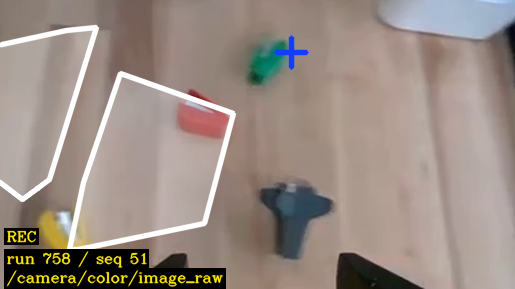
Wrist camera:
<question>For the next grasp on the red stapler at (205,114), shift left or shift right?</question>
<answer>left</answer>
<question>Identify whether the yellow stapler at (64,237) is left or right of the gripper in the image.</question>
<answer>left</answer>
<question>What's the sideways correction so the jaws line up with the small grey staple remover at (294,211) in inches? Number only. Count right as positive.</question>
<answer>1.2</answer>
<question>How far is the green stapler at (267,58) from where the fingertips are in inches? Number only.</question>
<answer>10.0</answer>
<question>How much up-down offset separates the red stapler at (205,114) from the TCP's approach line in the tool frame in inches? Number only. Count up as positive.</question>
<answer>0.1</answer>
